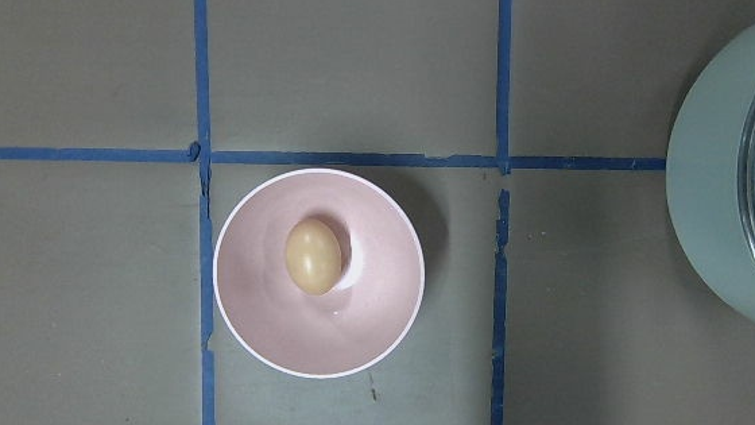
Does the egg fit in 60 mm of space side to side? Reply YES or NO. YES.
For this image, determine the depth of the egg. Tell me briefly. Maybe 470 mm.
